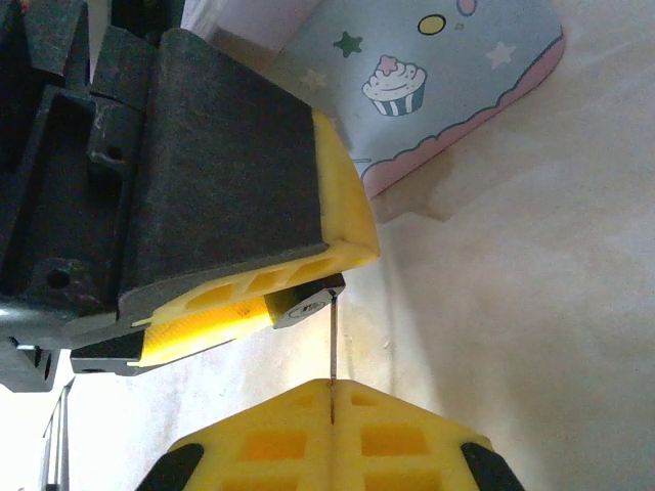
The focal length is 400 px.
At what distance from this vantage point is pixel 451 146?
12.6cm

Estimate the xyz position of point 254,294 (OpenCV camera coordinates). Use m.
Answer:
(-0.016, 0.010, 0.089)

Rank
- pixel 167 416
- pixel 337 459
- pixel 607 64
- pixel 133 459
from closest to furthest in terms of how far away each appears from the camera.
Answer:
pixel 337 459, pixel 607 64, pixel 167 416, pixel 133 459

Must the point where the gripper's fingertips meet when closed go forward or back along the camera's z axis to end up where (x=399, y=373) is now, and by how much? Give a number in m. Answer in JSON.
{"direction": "forward", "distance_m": 0.018}

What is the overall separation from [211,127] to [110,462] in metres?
0.312

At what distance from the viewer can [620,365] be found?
7.2 centimetres

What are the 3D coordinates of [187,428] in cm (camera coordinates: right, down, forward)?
(-7.2, 9.2, 20.6)

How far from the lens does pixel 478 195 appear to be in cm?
11.1

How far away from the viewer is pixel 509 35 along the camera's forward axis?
0.095 metres

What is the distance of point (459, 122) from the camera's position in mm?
116

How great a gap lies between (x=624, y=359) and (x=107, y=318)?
0.293ft

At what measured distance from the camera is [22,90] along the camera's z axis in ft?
0.215

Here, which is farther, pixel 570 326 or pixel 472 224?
pixel 472 224

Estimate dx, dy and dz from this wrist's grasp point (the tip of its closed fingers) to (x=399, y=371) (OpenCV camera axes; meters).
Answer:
(0.019, -0.002, 0.018)

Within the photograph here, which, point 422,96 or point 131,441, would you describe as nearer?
point 422,96

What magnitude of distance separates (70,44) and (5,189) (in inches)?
1.27

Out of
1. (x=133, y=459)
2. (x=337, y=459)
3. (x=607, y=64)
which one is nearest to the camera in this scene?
(x=337, y=459)

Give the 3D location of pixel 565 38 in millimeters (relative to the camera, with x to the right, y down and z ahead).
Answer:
(63, -56, 106)

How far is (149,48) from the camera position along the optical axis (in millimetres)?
84

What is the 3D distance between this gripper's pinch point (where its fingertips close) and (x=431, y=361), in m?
0.029

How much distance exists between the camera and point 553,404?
7.8 centimetres

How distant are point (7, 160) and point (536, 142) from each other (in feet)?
0.365

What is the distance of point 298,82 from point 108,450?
324mm

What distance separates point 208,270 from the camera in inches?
2.52

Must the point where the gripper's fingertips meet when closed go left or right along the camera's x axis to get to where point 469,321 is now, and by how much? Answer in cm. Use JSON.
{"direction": "right", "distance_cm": 3.4}

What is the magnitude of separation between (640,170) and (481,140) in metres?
0.044

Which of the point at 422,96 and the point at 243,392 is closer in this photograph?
the point at 422,96
